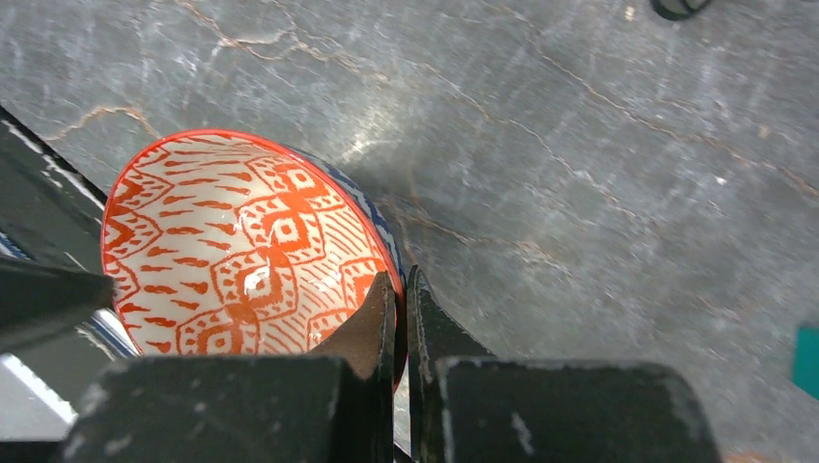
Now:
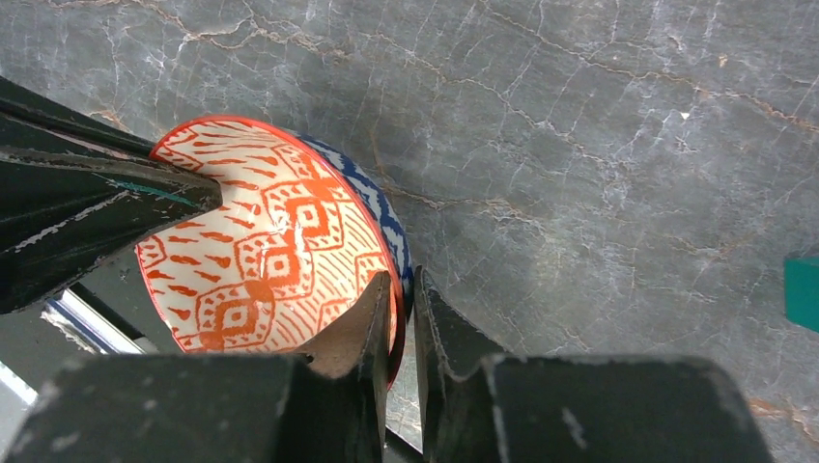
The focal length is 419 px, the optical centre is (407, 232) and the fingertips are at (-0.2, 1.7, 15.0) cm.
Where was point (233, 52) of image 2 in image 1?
[270, 63]
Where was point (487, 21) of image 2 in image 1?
[536, 64]
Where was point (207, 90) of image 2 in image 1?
[240, 99]
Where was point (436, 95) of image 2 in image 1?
[477, 132]
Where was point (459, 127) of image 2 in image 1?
[497, 167]
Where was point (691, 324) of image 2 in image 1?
[701, 378]
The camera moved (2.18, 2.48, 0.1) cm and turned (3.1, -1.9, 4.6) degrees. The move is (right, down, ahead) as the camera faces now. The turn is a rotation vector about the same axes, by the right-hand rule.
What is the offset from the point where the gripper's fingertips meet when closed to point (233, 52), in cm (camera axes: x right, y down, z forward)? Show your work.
Match in image 1: (270, 63)
Lens distortion: small
Corrected for the turn = (270, 63) rotated by (-3.1, 1.9, -4.6) degrees = (276, 101)
Disparity in y = 101 − 52 = 49 px
Pixels from centre = 101 − 232 = -131 px
Depth = (focal length × move down − pixels from centre × move ahead) / disparity = (419 × 2.48 − (-131) × 0.1) / 49 = (1039.12 − (-13.1)) / 49 = 1052.22 / 49 = 21.5 cm
Right of the camera ≈ -9.0 cm
Down from the camera ≈ -9.3 cm
From the fingertips = (right, down, depth) − fingertips = (-9.0, -9.3, 21.5) − (-0.2, 1.7, 15.0) = (-8.8, -11.0, 6.5) cm
If I closed now, would that point be between the fingertips? no
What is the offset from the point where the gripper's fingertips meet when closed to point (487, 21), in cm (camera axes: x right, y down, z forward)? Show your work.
Match in image 1: (536, 64)
Lens distortion: small
Corrected for the turn = (536, 64) rotated by (-3.1, 1.9, -4.6) degrees = (536, 78)
Disparity in y = 78 − 21 = 57 px
Pixels from centre = 78 − 232 = -154 px
Depth = (focal length × move down − pixels from centre × move ahead) / disparity = (419 × 2.48 − (-154) × 0.1) / 57 = (1039.12 − (-15.4)) / 57 = 1054.52 / 57 = 18.5 cm
Right of the camera = (x − centre x) × depth / focal length = (487 − 407) × 18.5 / 419 = 3.5 cm
Down from the camera = (y − centre y) × depth / focal length = (21 − 232) × 18.5 / 419 = -9.3 cm
From the fingertips = (right, down, depth) − fingertips = (3.5, -9.3, 18.5) − (-0.2, 1.7, 15.0) = (3.7, -11.0, 3.5) cm
If I closed now, would that point be between the fingertips? no
